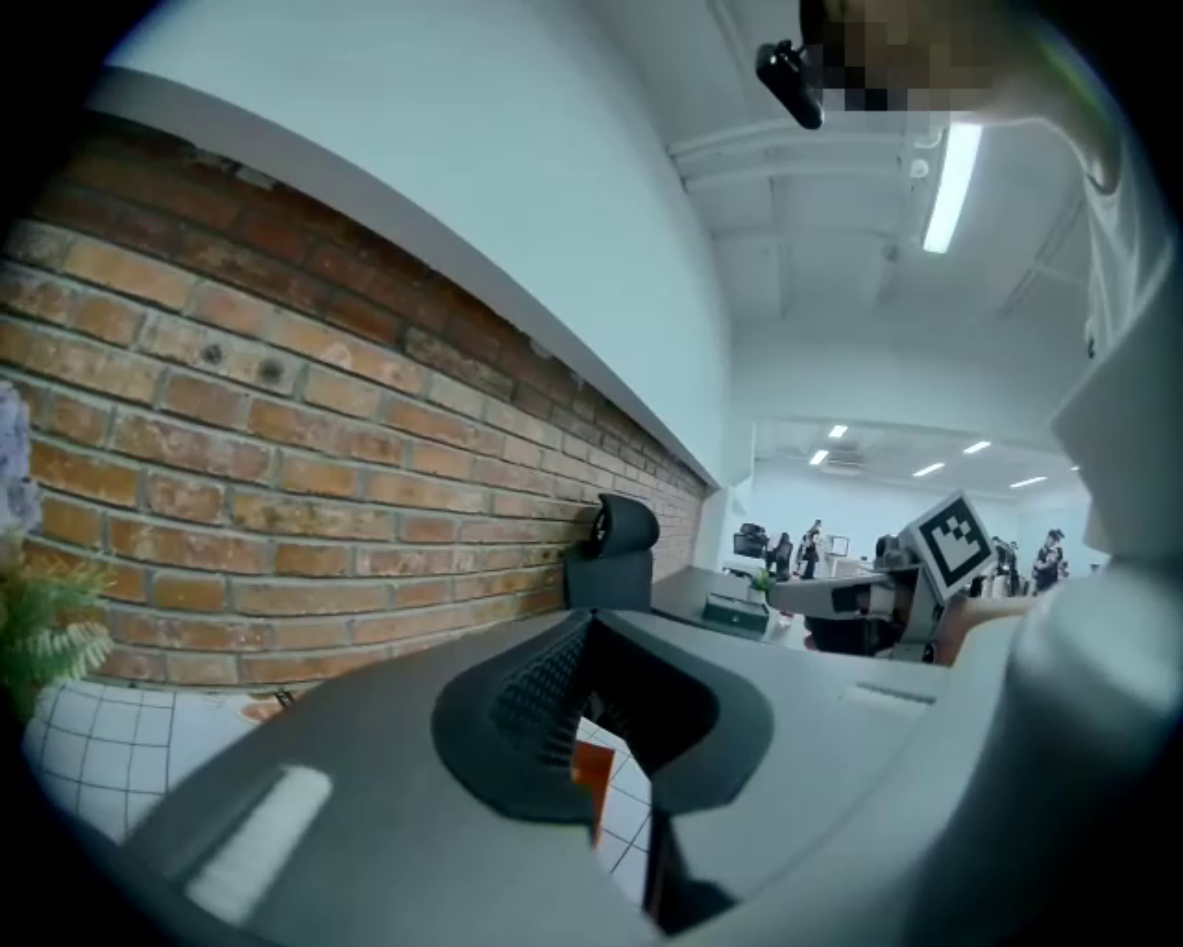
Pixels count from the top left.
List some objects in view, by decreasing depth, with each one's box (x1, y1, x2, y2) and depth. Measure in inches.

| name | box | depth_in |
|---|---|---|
| black office chair | [734, 533, 769, 559] | 162.2 |
| black office chair | [765, 544, 793, 583] | 147.1 |
| dark green box | [702, 594, 769, 638] | 35.4 |
| black office chair | [564, 494, 660, 612] | 29.8 |

